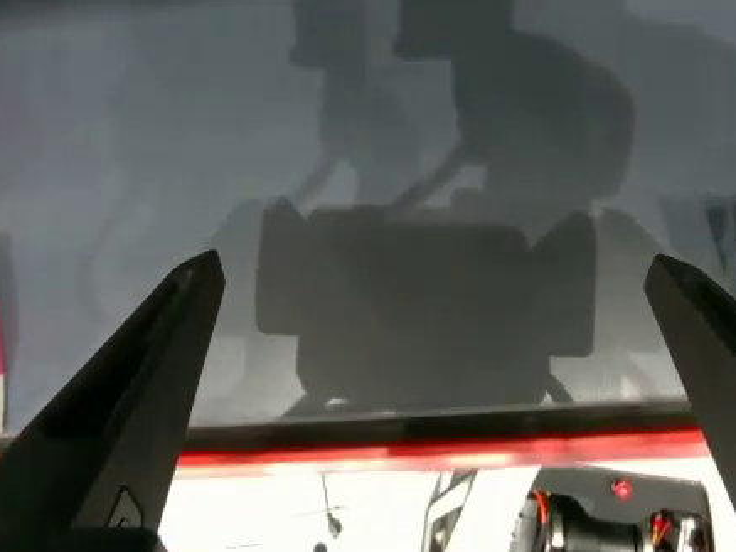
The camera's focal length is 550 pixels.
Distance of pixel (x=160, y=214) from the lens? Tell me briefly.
Seen from the camera, pixel (x=160, y=214) lies at a depth of 17.7 cm.
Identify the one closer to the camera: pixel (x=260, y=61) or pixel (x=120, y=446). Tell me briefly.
Weighing pixel (x=260, y=61) against pixel (x=120, y=446) for camera distance, the nearer is pixel (x=120, y=446).
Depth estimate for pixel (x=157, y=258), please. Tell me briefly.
From the lens, pixel (x=157, y=258) is about 17.7 cm away.
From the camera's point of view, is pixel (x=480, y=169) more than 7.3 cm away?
Yes.
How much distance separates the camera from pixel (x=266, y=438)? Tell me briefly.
Pixel (x=266, y=438) sits 17.4 cm from the camera.
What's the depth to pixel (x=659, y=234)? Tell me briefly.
Pixel (x=659, y=234) is at a depth of 15.8 cm.
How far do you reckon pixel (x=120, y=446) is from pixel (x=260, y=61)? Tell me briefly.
Between pixel (x=120, y=446) and pixel (x=260, y=61), the distance is 12.8 cm.
